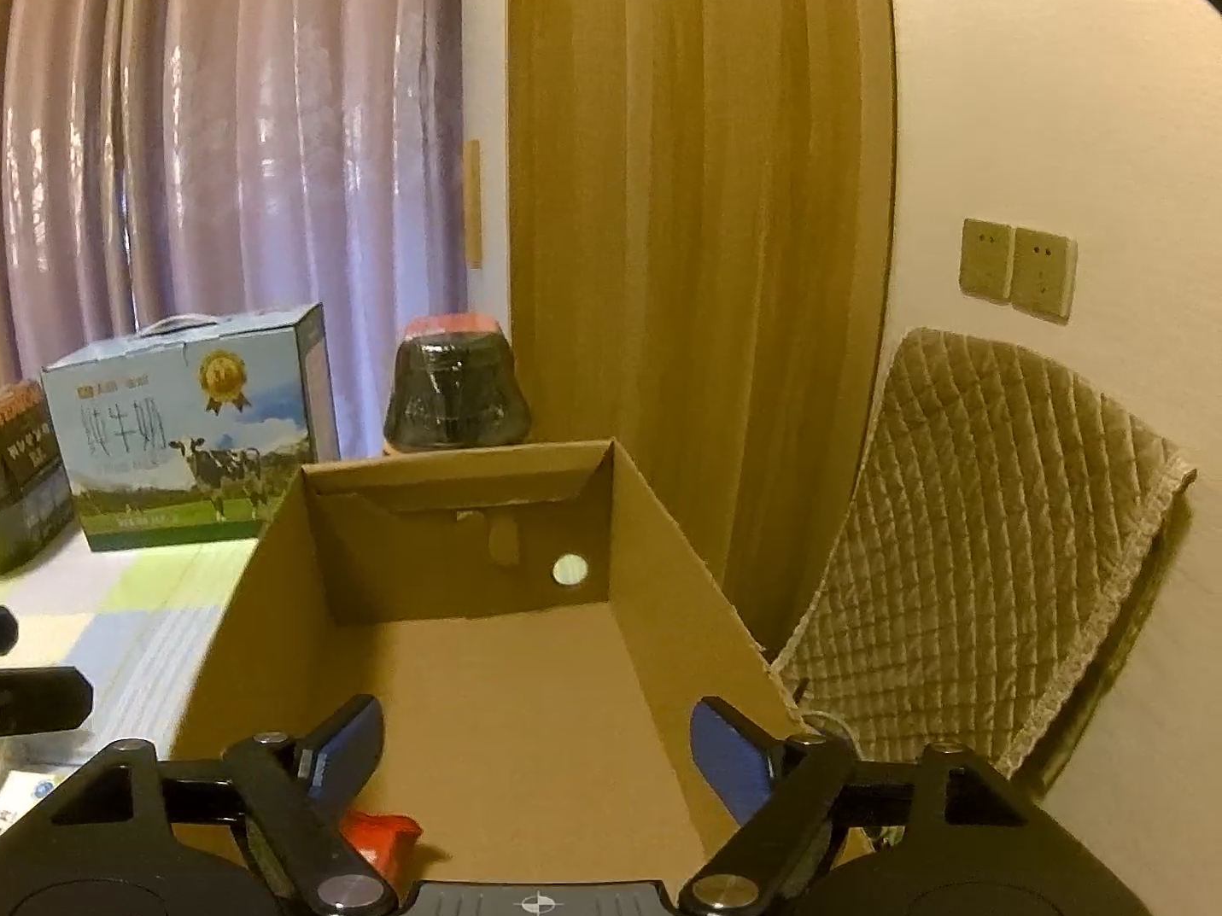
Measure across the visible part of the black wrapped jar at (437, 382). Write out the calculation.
Actual size: about 10.4 cm
Endpoints: (390, 387), (516, 376)
Apparent size = sqrt((516 - 390)^2 + (387 - 376)^2) = 126 px
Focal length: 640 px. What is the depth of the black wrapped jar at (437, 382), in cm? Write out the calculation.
Depth = focal length * actual size / apparent size = 640 * 10.4 / 126 = 52.8 cm
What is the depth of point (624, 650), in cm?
43.3
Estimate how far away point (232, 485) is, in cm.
54.5
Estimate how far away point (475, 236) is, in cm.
93.4
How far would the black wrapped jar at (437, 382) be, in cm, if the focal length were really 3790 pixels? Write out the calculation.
Depth = focal length * actual size / apparent size = 3790 * 10.4 / 126 = 312.8 cm
